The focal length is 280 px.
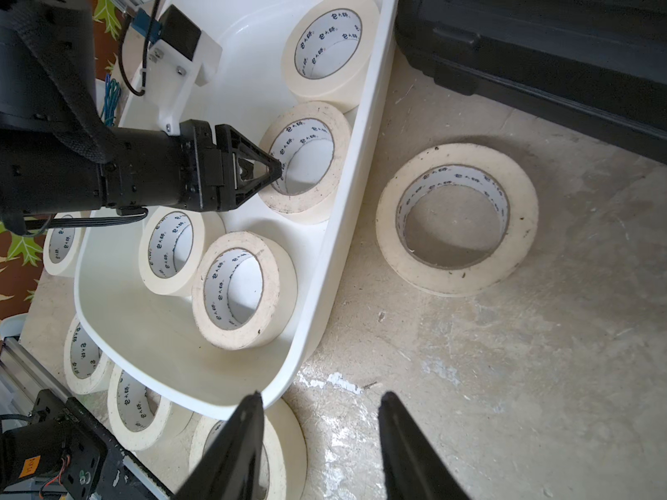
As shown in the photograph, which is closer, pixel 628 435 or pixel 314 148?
pixel 628 435

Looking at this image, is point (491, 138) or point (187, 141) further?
point (491, 138)

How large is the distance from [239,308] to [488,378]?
253 mm

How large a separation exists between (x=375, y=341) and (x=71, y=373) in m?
0.427

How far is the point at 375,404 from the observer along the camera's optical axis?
0.254 meters

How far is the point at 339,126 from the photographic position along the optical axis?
27.7 centimetres

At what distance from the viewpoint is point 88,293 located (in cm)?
31.4

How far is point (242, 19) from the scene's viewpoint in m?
0.402

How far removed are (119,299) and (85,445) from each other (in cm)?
21.5

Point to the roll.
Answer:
[341,143]

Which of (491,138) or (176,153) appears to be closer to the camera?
(176,153)

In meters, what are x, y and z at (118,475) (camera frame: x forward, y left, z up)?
(0.346, 0.279, -0.272)

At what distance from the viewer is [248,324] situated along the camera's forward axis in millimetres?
272

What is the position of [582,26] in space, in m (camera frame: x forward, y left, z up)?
(0.181, -0.151, 0.127)

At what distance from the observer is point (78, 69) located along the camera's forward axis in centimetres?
14.3

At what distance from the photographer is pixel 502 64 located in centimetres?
21.7

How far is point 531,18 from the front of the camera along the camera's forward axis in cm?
19.4

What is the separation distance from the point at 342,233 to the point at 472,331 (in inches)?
5.18
